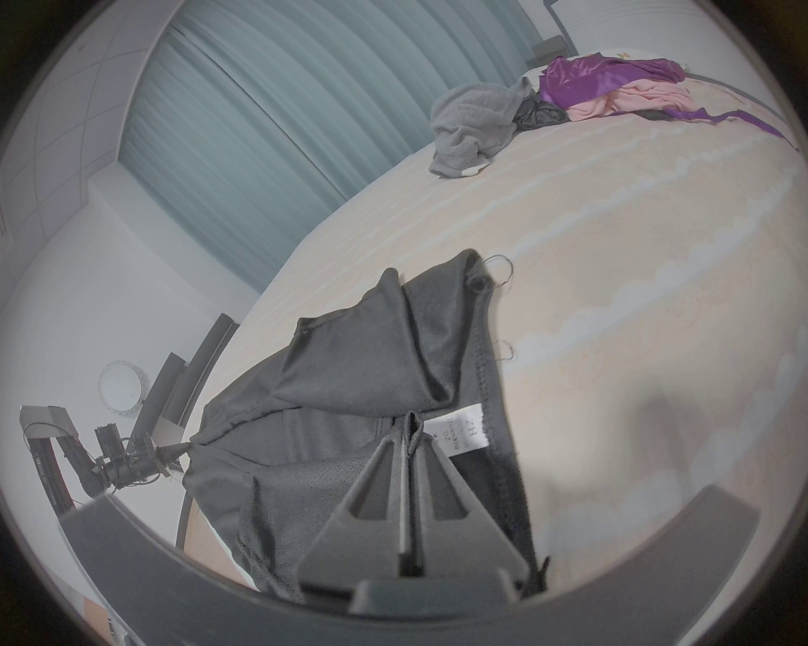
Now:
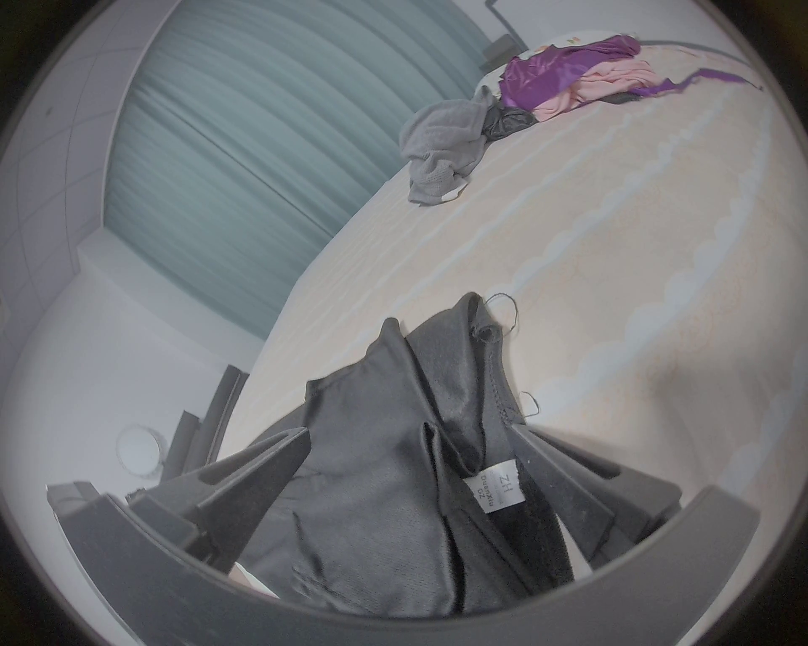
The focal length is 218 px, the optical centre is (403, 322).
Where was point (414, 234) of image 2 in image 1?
[429, 202]
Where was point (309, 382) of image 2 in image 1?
[301, 320]
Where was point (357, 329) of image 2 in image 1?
[356, 280]
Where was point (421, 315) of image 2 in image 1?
[421, 268]
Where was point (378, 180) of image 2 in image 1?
[402, 153]
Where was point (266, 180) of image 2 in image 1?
[290, 133]
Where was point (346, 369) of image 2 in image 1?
[340, 312]
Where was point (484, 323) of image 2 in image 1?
[479, 273]
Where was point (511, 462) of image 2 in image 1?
[479, 406]
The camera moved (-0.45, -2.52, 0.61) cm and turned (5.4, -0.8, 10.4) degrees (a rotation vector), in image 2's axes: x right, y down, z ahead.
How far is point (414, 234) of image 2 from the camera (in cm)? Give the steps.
Match in image 1: (429, 202)
Lens distortion: too large to triangulate
Depth ≈ 30.5 cm
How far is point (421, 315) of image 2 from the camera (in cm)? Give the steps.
Match in image 1: (421, 268)
Lens distortion: small
Without the rotation = (421, 268) rotated by (-5.4, 0.8, -10.4) degrees = (416, 287)
Shift in y = 287 - 315 = -28 px
Pixels from centre = 287 - 322 = -35 px
Depth = (focal length · move down - pixels from centre · move ahead) / shift = (218 · (-2.52) - (-35) · 0.61) / (-28) = (-549.36 - (-21.35)) / (-28) = -528.01 / (-28) = 18.9 cm
